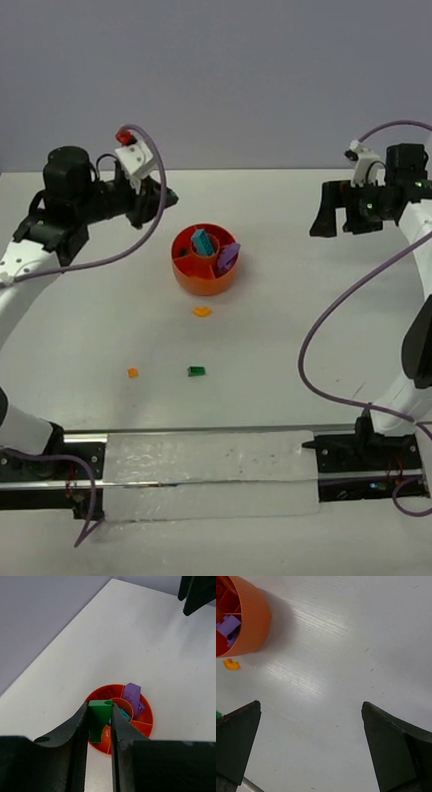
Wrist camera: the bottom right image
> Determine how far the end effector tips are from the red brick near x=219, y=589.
9.8 in
